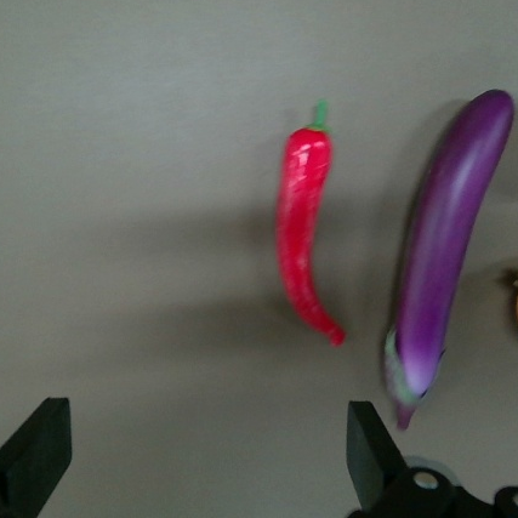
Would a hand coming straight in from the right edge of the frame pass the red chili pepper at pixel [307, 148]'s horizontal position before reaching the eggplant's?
no
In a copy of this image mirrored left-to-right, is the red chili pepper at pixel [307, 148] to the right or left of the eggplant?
right
